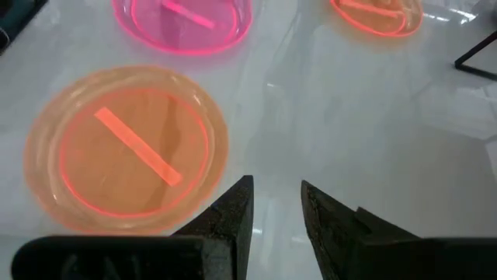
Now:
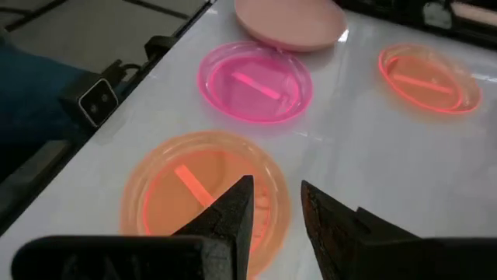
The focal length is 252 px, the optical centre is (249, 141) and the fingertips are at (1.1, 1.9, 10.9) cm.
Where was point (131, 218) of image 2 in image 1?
[43, 170]
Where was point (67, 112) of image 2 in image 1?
out of view
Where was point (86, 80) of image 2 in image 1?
out of view
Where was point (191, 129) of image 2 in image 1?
[107, 64]
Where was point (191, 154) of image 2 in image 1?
[112, 93]
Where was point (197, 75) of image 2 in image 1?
[114, 2]
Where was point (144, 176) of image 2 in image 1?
[53, 122]
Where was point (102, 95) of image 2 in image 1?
out of view
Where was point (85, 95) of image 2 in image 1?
out of view
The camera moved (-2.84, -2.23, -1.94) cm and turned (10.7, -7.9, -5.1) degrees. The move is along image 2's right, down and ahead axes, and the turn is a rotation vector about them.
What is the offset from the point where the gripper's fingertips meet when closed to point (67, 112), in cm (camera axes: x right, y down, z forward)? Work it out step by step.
Same point in image 1: out of view, so can't triangulate
Depth ≈ 25.8 cm
Right of the camera ≈ -18.9 cm
Down from the camera ≈ -3.0 cm
From the fingertips = (right, down, depth) - fingertips = (-18.9, -3.0, 25.8) - (1.1, 1.9, 10.9) = (-20.0, -4.9, 14.9) cm
Between the fingers? no
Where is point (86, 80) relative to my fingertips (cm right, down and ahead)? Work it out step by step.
Same point in image 1: out of view, so can't triangulate
Depth ≈ 26.0 cm
Right of the camera ≈ -17.0 cm
Down from the camera ≈ -6.4 cm
From the fingertips = (right, down, depth) - fingertips = (-17.0, -6.4, 26.0) - (1.1, 1.9, 10.9) = (-18.1, -8.3, 15.1) cm
Between the fingers? no
